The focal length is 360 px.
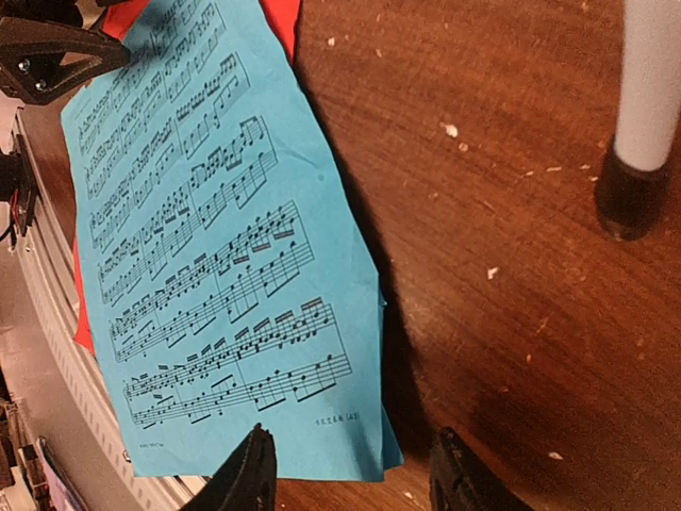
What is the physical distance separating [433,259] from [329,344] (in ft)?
0.146

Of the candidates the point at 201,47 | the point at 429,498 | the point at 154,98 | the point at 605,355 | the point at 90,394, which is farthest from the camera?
the point at 90,394

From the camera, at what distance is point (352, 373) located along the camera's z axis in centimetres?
11.4

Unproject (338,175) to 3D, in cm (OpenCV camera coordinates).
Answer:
(-0.2, -2.6, 12.0)

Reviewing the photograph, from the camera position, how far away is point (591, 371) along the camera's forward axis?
3.34 inches

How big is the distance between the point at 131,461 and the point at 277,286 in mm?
190

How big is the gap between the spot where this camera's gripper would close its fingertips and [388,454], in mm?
23

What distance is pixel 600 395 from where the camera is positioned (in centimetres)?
8.3

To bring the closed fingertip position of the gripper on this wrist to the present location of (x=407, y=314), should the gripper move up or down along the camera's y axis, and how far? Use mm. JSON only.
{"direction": "up", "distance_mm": 35}

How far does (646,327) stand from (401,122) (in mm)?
99

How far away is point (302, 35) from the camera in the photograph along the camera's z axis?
0.424 feet

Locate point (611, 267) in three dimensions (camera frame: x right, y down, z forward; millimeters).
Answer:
(75, 4, 83)

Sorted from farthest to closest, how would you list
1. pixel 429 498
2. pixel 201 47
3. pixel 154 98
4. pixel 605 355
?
pixel 154 98
pixel 201 47
pixel 429 498
pixel 605 355

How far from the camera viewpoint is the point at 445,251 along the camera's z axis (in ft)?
0.347

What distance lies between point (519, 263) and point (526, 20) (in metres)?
0.079

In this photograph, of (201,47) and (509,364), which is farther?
(201,47)

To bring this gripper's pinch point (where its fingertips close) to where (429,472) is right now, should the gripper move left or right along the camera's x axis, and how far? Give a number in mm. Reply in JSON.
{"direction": "right", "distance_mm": 27}

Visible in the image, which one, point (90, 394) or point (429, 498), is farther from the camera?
point (90, 394)

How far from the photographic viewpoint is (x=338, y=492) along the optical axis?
4.91 inches

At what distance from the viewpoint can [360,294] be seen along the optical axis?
0.376ft

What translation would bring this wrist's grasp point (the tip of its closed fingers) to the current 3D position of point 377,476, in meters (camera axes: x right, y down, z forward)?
(0.009, 0.021, 0.013)

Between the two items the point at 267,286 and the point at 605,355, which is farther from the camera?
the point at 267,286

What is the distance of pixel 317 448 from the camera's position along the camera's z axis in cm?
11.9

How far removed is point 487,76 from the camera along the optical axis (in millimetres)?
97

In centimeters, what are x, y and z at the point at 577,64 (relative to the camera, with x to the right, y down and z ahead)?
(7.0, -5.7, 8.4)

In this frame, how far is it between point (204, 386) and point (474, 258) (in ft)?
0.427

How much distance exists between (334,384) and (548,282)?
0.076 meters
